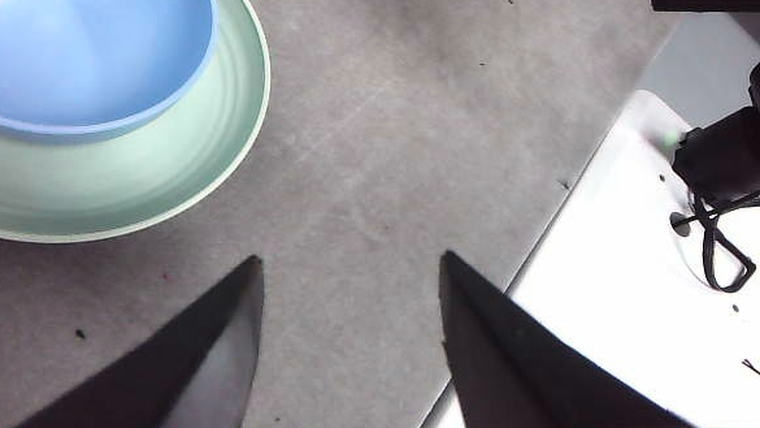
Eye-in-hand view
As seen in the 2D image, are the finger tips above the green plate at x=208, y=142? No.
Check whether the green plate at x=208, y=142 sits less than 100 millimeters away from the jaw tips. No
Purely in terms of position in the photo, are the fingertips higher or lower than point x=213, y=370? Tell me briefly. The fingertips are higher in the photo.
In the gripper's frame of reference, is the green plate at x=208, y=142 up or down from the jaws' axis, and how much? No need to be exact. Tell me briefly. It's 4 centimeters down in the gripper's frame.
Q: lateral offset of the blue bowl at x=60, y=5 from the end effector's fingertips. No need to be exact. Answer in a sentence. I need to move sideways to line up with the blue bowl at x=60, y=5, and the move is 15 centimeters left.
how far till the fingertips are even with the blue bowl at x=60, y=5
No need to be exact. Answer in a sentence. The forward distance from the fingertips along the gripper's axis to the blue bowl at x=60, y=5 is 19 centimeters.
